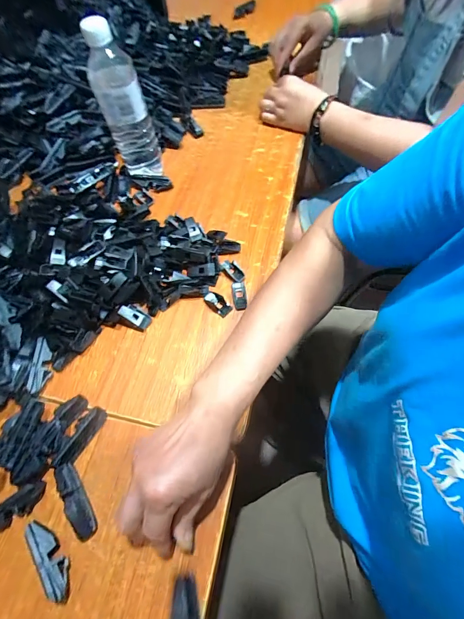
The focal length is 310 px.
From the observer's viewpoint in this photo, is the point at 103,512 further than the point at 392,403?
Yes

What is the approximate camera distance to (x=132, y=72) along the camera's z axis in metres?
0.452

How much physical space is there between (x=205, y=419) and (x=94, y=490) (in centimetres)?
16.2

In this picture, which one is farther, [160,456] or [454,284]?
[160,456]

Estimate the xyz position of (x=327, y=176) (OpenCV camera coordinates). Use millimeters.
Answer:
(242, -337, 794)

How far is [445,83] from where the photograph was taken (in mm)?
479

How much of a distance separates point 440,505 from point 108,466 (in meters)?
0.307

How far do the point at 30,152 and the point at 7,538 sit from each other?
2.001 feet

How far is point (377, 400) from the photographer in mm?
265

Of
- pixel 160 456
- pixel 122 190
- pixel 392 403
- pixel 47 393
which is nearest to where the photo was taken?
pixel 392 403

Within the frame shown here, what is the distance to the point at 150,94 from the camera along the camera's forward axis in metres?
0.650

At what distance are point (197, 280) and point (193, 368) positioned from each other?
0.400 feet

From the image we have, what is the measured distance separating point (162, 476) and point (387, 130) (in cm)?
55.5

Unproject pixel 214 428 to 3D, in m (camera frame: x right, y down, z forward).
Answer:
(-0.016, 0.106, 0.279)

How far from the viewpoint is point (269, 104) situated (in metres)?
0.582

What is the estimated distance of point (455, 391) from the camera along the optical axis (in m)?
0.198

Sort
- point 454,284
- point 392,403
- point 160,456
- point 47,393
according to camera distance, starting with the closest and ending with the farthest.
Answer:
1. point 454,284
2. point 392,403
3. point 160,456
4. point 47,393

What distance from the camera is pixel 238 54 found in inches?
27.68

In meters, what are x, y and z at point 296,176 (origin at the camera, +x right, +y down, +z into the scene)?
(0.110, -0.226, 0.531)

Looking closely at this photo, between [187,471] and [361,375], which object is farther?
[361,375]

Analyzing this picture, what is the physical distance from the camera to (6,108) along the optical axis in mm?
580

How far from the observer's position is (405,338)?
9.14 inches

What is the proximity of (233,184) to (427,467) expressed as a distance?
0.482m
